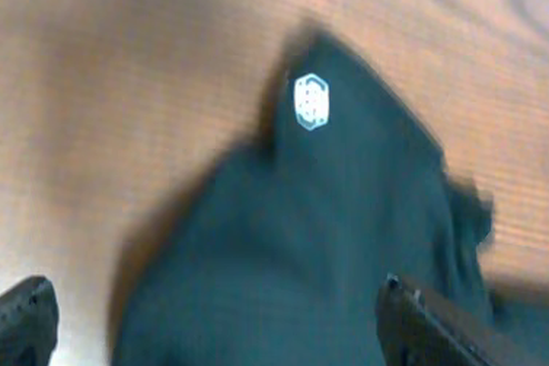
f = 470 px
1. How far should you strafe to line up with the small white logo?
right: 4.8 cm
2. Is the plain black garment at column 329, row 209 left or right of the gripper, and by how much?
right: 5.7 cm
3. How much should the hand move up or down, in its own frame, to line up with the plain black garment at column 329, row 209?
down: 7.0 cm
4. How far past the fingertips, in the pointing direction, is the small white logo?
about 16.2 cm
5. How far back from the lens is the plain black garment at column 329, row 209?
about 24.2 cm
